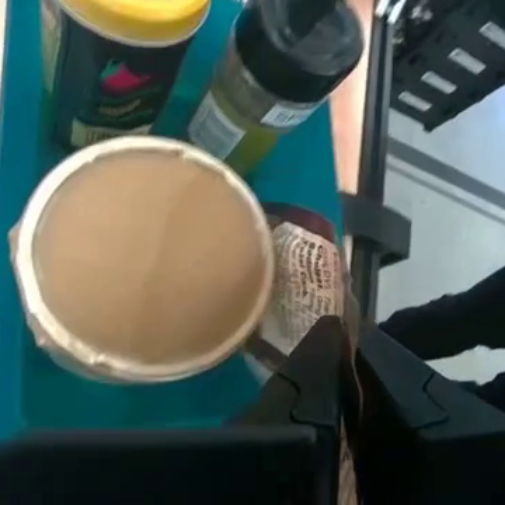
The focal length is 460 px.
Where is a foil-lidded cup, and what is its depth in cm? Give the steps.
Position in the image: (145, 260)
Edge pixels: (13, 259), (272, 259)
Size in pixels = 272 − 13 = 259 px
Physical size ≈ 5.7 cm
Depth = focal length × physical size ÷ size in pixels = 460 × 5.7 ÷ 259 = 10.1 cm
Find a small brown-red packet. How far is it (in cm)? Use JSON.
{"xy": [303, 286], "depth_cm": 11.3}
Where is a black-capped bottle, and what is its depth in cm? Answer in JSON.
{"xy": [278, 70], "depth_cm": 15.7}
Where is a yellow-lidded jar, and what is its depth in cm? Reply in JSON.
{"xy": [118, 56], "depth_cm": 13.8}
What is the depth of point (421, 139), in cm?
163.6
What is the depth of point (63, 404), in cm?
18.1
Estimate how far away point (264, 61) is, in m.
0.156
